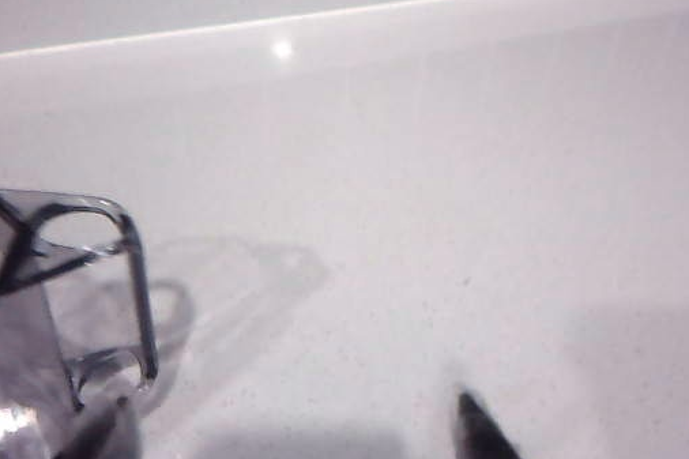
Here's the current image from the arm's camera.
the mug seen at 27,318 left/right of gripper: left
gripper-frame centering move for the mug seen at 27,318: left by 95 mm, then down by 61 mm
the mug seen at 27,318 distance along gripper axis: 77 mm
